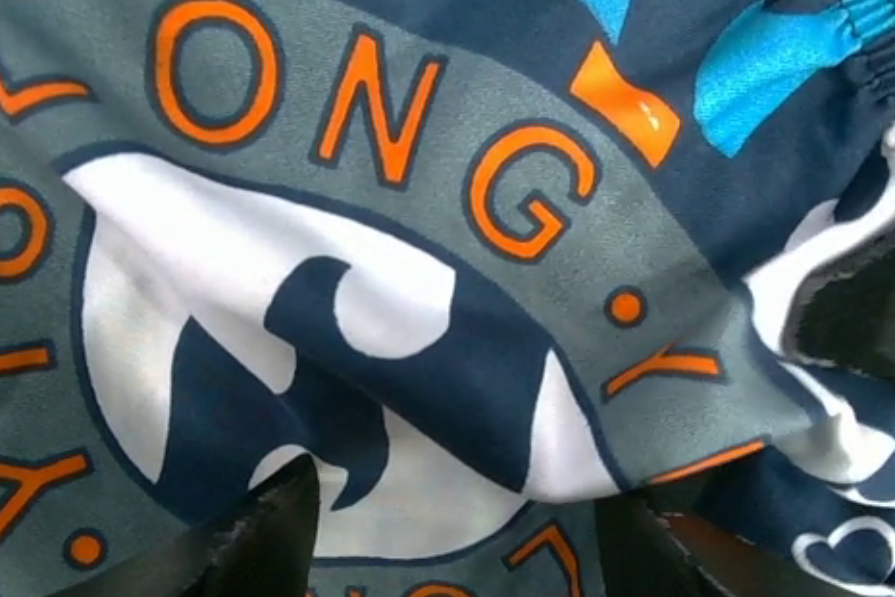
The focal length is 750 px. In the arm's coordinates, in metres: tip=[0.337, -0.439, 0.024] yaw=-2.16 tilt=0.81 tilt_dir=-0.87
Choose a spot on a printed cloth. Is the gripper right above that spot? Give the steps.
Printed cloth: pixel (418, 162)
Going straight down, the gripper lands at: (456, 465)
Error right in the picture ≈ -0.011 m
Error up in the picture ≈ 0.055 m
Picture right, in the arm's axes = (cos(yaw), sin(yaw)) = (cos(-2.16), sin(-2.16)) = (-0.556, -0.831)
Picture up, in the arm's axes = (-sin(yaw), cos(yaw)) = (0.831, -0.556)
Move = error right × picture right + error up × picture up = -0.011 × (-0.556, -0.831) + 0.055 × (0.831, -0.556) = (0.052, -0.021) m
New position = tip + move = (0.337, -0.439) + (0.052, -0.021) = (0.389, -0.460) m
Length of the move = √(0.052² + (-0.021)²) = 0.056 m
Lined up (within 0.02 m)? 0.056 ≥ 0.02, so no
